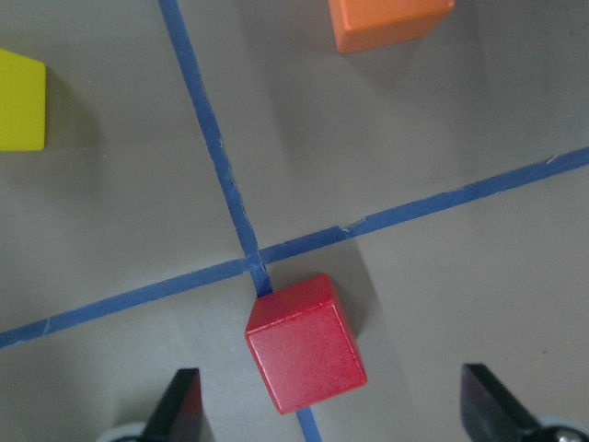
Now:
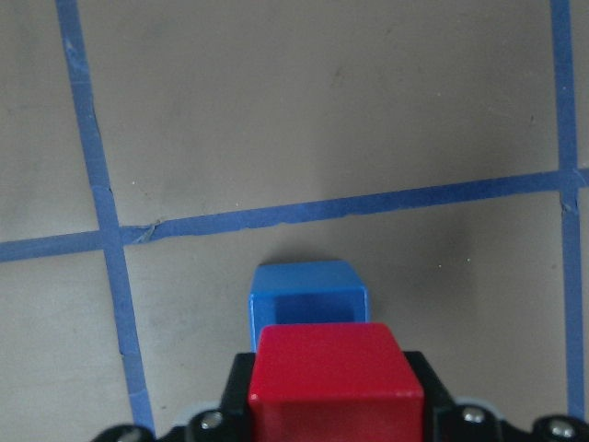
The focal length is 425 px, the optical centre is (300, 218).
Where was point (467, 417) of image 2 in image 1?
on the gripper
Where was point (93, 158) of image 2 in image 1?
out of view
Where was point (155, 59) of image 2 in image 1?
out of view
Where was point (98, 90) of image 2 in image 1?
out of view
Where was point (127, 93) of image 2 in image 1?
out of view
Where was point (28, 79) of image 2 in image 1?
out of view
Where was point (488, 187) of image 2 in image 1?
out of view
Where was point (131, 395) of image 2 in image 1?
out of view
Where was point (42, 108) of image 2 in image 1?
out of view
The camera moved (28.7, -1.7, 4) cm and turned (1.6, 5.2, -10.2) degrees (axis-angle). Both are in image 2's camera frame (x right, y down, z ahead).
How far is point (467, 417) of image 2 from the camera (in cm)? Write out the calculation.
In image 1: it moves with the camera, so can't triangulate
Estimated depth: about 10.8 cm
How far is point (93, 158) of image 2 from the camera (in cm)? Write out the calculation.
In image 1: out of view, so can't triangulate
Estimated depth: about 21.2 cm
